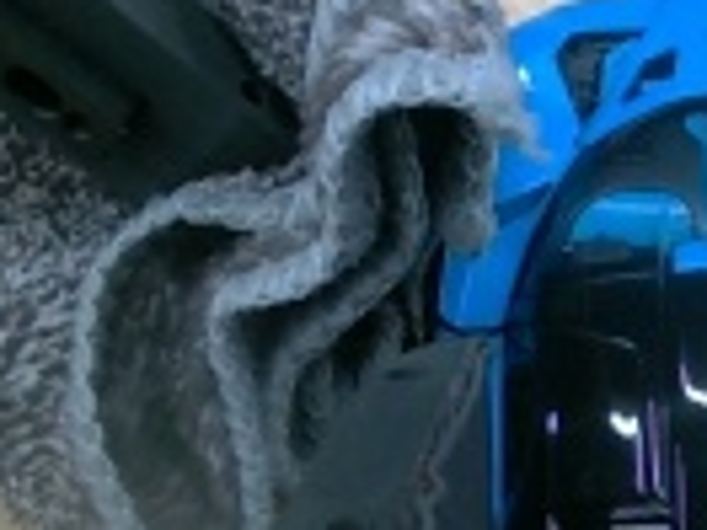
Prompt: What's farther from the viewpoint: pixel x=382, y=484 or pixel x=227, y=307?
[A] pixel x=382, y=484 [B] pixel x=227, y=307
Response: B

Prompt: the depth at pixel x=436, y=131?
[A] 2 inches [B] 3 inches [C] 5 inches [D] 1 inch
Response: C

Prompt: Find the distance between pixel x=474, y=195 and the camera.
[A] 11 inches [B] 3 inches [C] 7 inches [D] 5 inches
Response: D

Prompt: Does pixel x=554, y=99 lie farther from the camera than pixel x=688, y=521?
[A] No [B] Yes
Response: B

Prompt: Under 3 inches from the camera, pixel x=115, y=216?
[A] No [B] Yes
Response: A

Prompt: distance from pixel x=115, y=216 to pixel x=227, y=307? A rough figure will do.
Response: 1 inch.

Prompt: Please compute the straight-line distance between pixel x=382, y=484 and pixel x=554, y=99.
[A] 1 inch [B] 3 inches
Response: B

